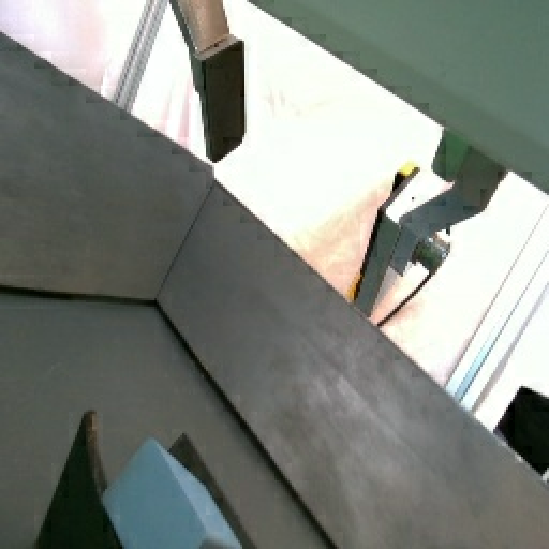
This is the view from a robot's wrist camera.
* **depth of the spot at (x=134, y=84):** 0.889 meters
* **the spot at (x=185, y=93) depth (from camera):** 0.811 meters
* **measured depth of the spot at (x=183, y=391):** 0.388 meters
